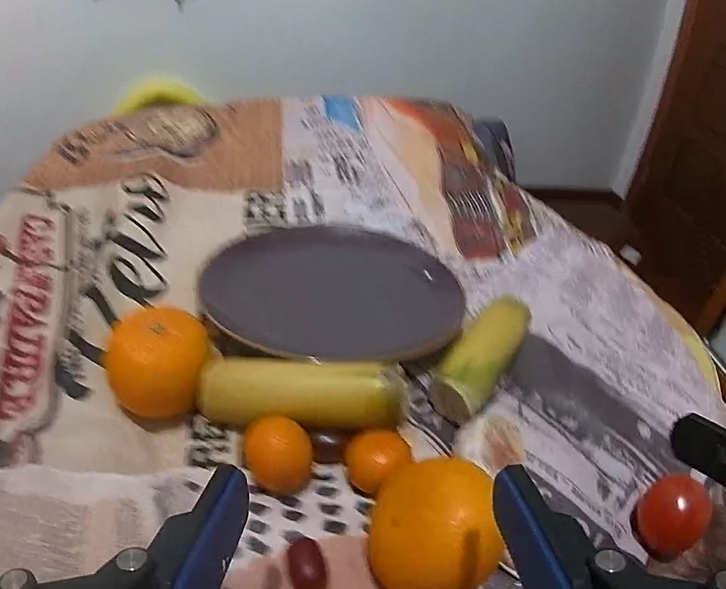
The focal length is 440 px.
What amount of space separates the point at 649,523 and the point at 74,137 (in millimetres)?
683

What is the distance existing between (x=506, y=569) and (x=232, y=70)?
1.355 metres

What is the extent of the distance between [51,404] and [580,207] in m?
2.212

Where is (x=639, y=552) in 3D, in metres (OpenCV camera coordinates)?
(0.160, 0.142, 0.182)

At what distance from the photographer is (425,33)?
4.189 ft

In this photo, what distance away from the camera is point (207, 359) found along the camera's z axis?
0.231m

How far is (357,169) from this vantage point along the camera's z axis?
0.517m

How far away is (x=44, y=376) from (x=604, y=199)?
2.421 m

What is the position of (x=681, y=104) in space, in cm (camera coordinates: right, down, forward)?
(144.9, -95.5, 151.6)

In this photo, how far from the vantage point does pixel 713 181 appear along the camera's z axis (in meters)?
1.454

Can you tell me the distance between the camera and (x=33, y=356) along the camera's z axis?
0.822 ft

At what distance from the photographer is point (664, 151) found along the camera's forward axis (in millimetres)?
1679

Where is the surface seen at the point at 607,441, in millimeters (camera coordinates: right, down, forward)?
(162, 92, 245)

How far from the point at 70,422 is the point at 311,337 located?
0.162 m

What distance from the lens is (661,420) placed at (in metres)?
0.257

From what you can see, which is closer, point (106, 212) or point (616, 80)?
point (106, 212)

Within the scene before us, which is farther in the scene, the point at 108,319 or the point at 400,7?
the point at 400,7

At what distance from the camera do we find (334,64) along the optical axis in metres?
1.258

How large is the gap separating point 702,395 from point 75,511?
0.453 metres

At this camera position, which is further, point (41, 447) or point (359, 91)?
point (359, 91)

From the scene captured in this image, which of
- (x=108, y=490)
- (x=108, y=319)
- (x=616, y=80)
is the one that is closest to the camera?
(x=108, y=490)

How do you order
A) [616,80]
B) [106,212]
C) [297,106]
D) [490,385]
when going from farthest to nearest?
[616,80], [297,106], [106,212], [490,385]

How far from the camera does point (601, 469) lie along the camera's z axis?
9.09 inches
